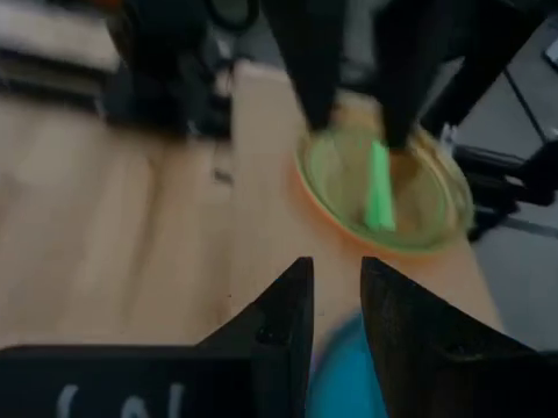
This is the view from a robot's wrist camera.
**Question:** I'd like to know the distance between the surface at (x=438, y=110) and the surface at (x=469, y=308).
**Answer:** 0.271 m

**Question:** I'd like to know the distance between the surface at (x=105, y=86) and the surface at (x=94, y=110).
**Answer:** 0.033 m

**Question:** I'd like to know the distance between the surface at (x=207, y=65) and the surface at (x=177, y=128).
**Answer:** 0.093 m

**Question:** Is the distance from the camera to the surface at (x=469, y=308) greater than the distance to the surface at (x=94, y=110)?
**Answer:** no

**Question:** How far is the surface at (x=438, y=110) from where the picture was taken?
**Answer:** 0.452 m

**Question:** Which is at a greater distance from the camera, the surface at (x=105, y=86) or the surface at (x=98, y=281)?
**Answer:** the surface at (x=105, y=86)

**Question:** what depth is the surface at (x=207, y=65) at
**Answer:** 0.498 m

